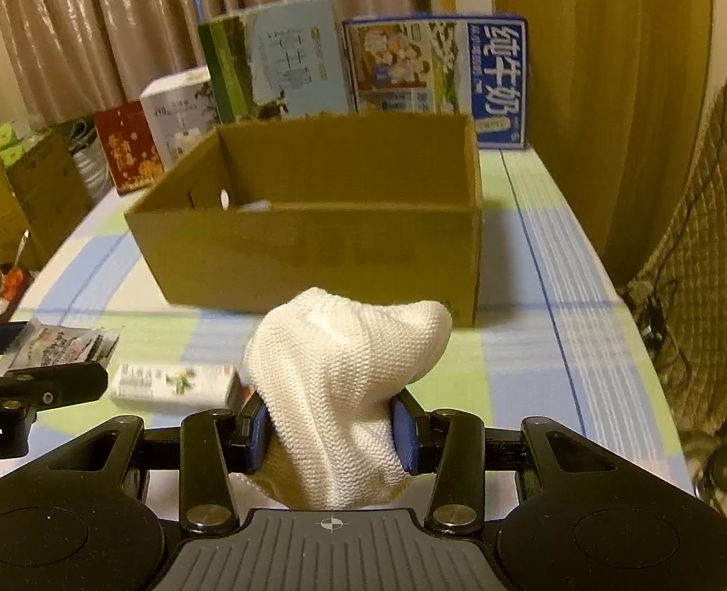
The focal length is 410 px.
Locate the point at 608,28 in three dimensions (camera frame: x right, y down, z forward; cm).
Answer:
(45.9, -48.1, 55.6)

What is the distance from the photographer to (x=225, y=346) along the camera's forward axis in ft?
1.322

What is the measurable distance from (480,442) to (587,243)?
1.511ft

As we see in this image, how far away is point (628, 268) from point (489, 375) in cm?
83.0

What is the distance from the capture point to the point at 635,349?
1.116 ft

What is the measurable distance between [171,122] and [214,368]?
1.548ft

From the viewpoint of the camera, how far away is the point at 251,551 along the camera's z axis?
0.160 ft

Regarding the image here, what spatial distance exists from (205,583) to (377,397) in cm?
8.6

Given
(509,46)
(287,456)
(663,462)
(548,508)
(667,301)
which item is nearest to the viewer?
(548,508)

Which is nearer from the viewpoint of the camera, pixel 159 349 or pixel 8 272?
pixel 159 349

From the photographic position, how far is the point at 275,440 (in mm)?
113

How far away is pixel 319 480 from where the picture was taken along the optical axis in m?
0.111

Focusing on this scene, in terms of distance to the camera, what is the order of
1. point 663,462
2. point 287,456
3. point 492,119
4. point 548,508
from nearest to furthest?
point 548,508, point 287,456, point 663,462, point 492,119

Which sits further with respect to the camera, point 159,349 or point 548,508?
point 159,349

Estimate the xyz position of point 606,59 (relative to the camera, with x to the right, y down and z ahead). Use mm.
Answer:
(464, -434, 599)

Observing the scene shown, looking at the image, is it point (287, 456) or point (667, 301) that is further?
point (667, 301)

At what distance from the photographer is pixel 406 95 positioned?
610 millimetres

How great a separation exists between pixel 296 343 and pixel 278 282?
26.9cm

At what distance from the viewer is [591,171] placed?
0.760 meters

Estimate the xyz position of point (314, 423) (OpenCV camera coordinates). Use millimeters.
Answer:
(-13, 35, 112)

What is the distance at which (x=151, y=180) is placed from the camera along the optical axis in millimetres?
691

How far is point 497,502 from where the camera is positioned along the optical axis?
0.244m

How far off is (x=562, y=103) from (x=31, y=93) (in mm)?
2109
